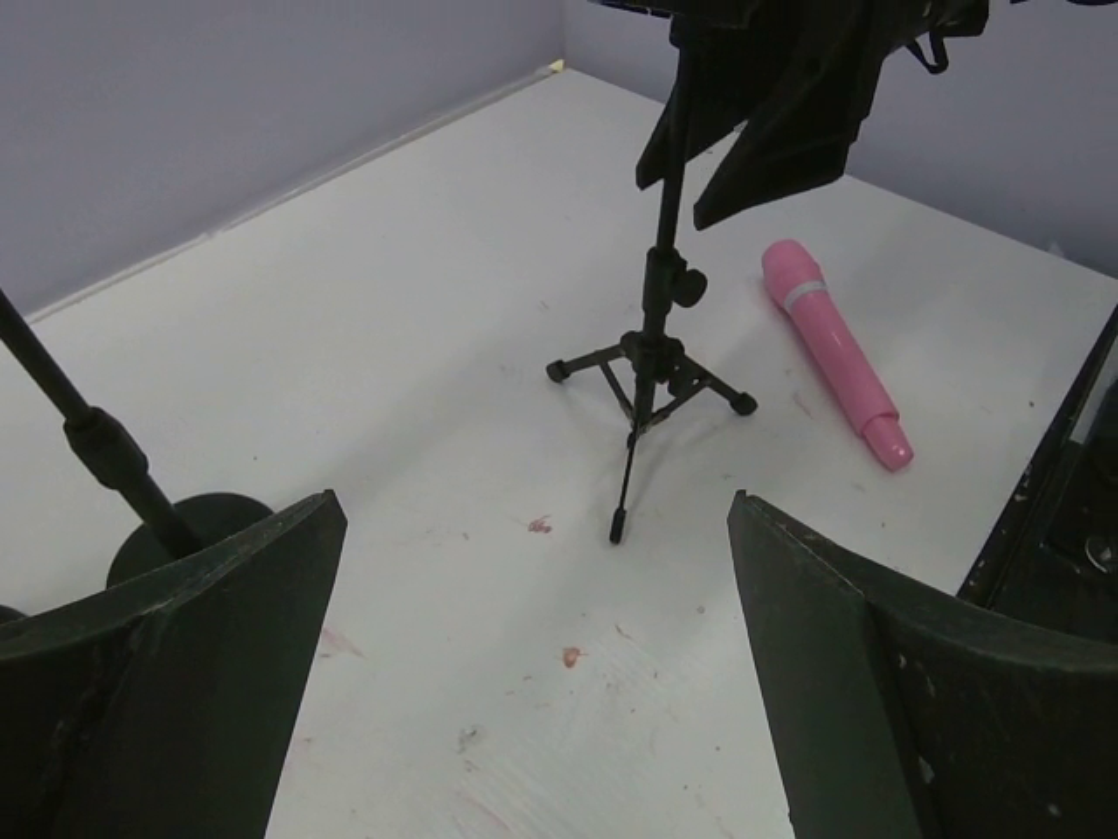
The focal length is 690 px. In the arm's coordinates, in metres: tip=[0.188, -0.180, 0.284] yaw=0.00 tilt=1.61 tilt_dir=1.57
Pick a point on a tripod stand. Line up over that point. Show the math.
Tripod stand: at (657, 357)
Spot straight below the gripper: (549, 815)
Offset right in the picture ≈ 0.067 m
Offset up in the picture ≈ 0.238 m
Picture right, in the arm's axes = (cos(yaw), sin(yaw)) = (cos(0.00), sin(0.00)) = (1.000, 0.000)
Picture up, in the arm's axes = (-sin(yaw), cos(yaw)) = (0.000, 1.000)
Move = offset right · picture right + offset up · picture up = 0.067 · (1.000, 0.000) + 0.238 · (0.000, 1.000) = (0.067, 0.238) m
Goal = tip + move = (0.188, -0.180) + (0.067, 0.238) = (0.255, 0.058) m
Length of the move = √(0.067² + 0.238²) = 0.247 m
Lined up before moving (within 0.02 m)? 0.247 ≥ 0.02, so no
